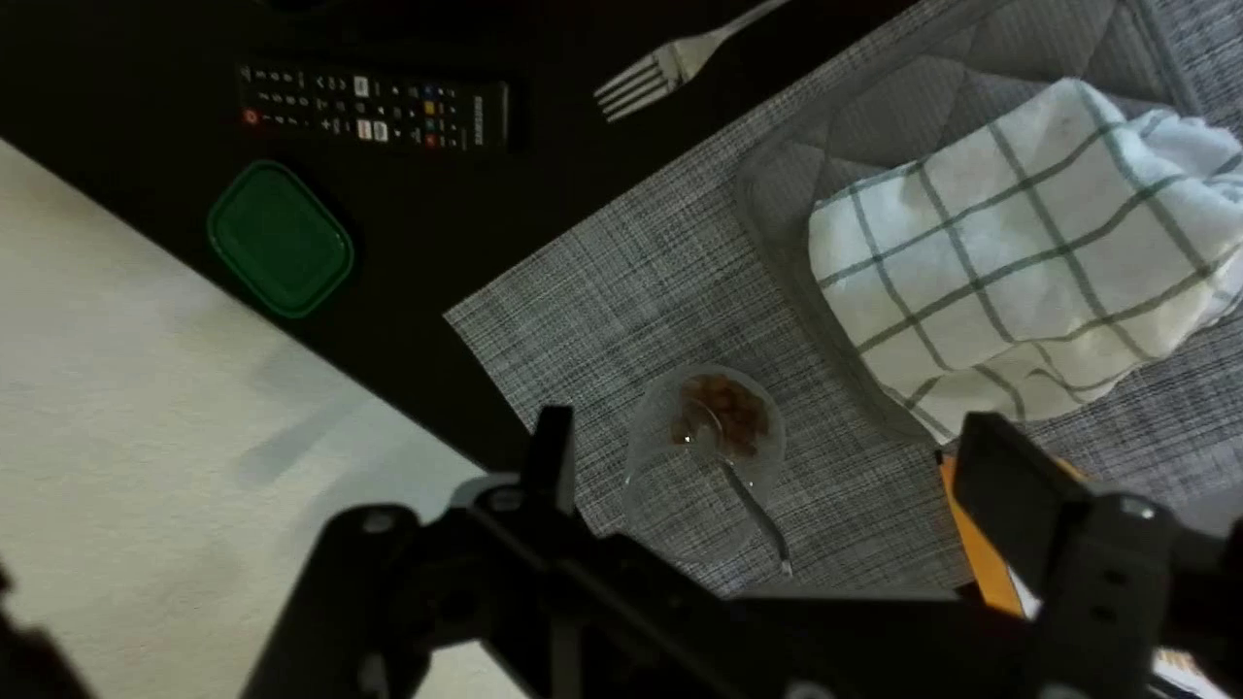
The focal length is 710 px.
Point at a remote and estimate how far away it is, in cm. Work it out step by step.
Location: (408, 113)
Opposite edges: (368, 144), (374, 72)
Size in pixels = √((374 − 368)² + (144 − 72)²) = 72 px
Actual size ≈ 4.1 cm
Distance = focal length × actual size ÷ size in pixels = 710 × 4.1 ÷ 72 = 40.4 cm
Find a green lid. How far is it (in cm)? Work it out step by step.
Location: (283, 244)
Opposite edges: (229, 187), (330, 291)
Size in pixels = √((330 − 229)² + (291 − 187)²) = 145 px
Actual size ≈ 9.4 cm
Distance = focal length × actual size ÷ size in pixels = 710 × 9.4 ÷ 145 = 46.0 cm
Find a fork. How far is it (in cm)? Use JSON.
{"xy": [662, 71], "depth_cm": 38.2}
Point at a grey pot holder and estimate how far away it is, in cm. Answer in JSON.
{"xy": [998, 47], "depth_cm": 33.9}
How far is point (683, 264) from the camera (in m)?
0.425
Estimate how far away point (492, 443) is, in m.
0.514
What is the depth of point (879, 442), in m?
0.442
